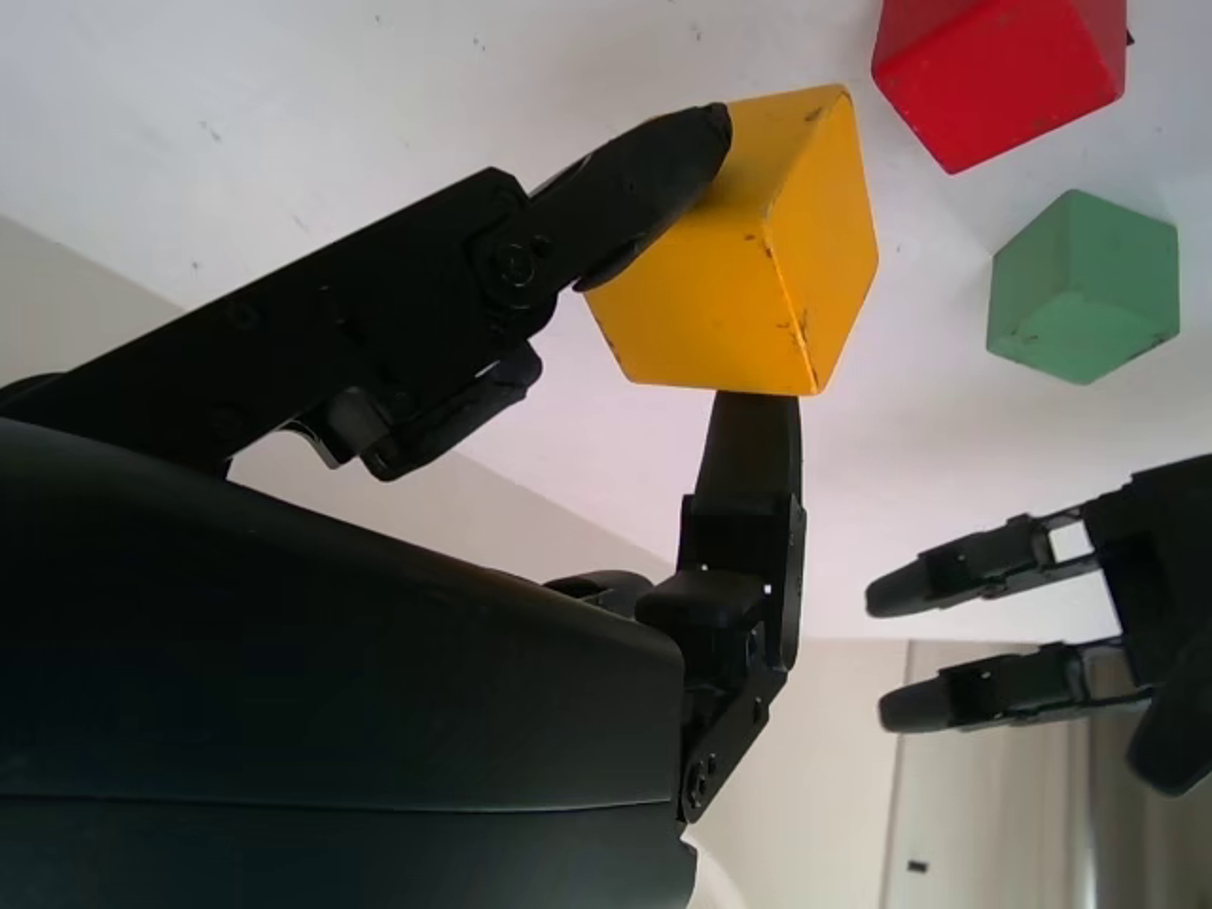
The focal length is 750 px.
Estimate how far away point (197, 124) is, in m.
0.36
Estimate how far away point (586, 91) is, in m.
0.29
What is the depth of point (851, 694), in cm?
119.1
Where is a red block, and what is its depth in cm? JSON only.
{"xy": [997, 74], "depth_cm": 19.8}
